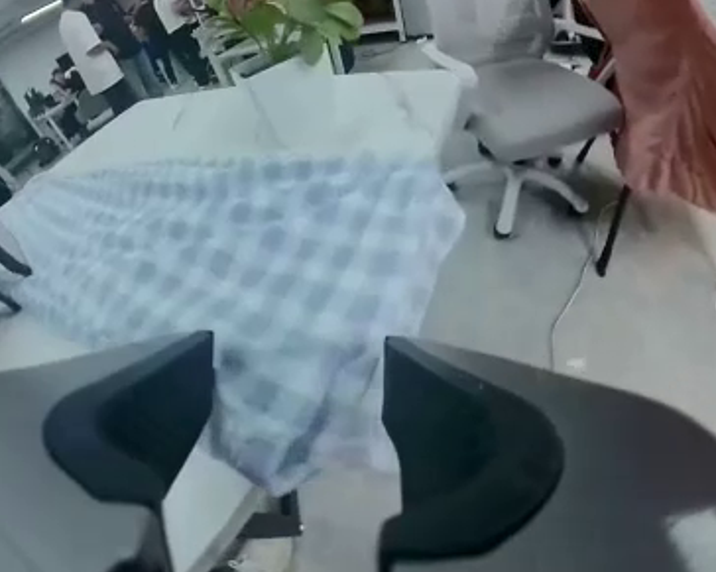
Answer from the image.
How much greater is the camera distance to point (x=545, y=193) than to point (x=282, y=252)? Answer in a sentence.
The gap is 924mm.
which one closer to camera, point (x=225, y=421) or point (x=319, y=152)? Tell me briefly.
Should be point (x=225, y=421).
In terms of depth, which comes first from the camera: point (x=164, y=405) or point (x=77, y=130)? Answer in a sentence.
The nearer one is point (x=164, y=405).
What's the camera's distance to point (x=276, y=181)? Answer in a sentence.
The camera is 185mm from point (x=276, y=181).
Work out how far point (x=164, y=405) is from point (x=319, y=152). Answer in a sentence.
It comes to 181mm.
